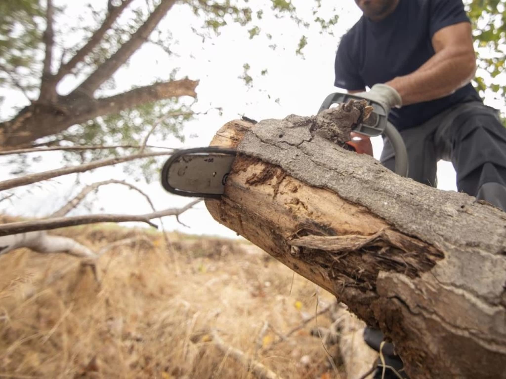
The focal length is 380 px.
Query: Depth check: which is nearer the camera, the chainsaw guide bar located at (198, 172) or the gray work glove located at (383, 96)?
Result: the chainsaw guide bar
